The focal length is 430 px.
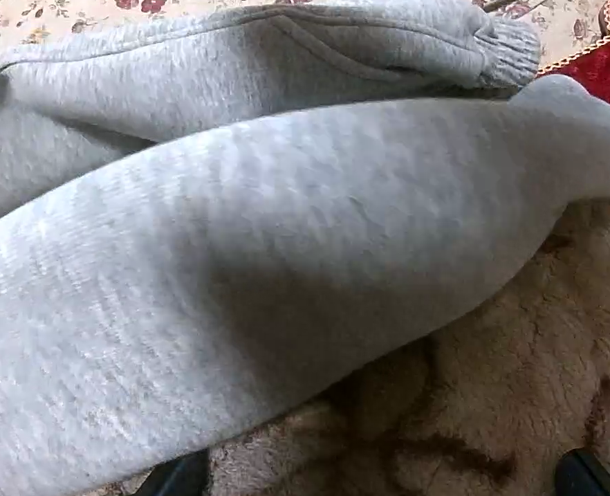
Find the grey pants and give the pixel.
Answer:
(143, 265)

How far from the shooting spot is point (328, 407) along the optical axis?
0.12 m

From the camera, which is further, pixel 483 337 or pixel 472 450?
pixel 483 337

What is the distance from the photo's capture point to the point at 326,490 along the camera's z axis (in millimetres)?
95

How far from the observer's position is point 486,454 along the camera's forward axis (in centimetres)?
9.4

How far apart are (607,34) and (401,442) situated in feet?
1.24

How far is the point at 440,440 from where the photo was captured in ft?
0.33

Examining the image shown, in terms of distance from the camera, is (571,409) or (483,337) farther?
(483,337)

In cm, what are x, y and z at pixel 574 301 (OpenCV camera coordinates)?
(9.8, 1.6, 13.2)

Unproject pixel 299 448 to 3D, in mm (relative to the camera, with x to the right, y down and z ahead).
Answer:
(-3, 54, 106)

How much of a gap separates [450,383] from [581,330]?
54mm

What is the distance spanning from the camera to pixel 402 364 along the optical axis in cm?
12.2

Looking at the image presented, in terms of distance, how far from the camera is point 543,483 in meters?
0.08

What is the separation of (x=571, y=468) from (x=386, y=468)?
0.05m

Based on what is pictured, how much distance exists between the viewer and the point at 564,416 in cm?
9.7

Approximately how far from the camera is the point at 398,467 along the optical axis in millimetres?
96

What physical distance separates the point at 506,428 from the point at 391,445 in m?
0.03
